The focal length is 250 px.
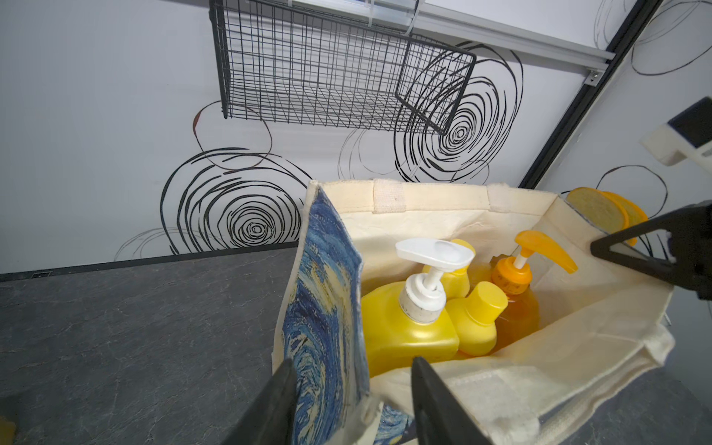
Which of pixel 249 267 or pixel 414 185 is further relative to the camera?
pixel 249 267

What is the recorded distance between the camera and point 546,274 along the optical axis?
0.305 metres

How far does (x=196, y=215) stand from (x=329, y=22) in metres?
0.396

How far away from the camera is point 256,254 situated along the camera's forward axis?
1.702 ft

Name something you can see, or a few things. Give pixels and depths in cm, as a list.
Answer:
- yellow pump bottle [408, 335]: 20.6 cm

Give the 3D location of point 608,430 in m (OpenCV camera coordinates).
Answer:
(0.397, 0.298, 0.385)

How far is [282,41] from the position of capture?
351mm

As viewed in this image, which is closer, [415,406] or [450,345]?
[415,406]

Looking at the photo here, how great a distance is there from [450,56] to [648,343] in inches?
18.49

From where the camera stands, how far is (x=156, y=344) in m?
0.364

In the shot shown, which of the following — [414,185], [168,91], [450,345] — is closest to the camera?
[450,345]

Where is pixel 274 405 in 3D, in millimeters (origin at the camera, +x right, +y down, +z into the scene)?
(-22, 47, 70)

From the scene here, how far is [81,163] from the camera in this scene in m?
0.381

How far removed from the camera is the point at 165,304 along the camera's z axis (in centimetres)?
41.0

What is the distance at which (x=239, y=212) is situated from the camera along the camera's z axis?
1.692 feet

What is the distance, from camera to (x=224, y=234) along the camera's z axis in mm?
531

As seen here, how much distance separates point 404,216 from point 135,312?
0.441m

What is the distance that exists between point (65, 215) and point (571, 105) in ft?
3.536
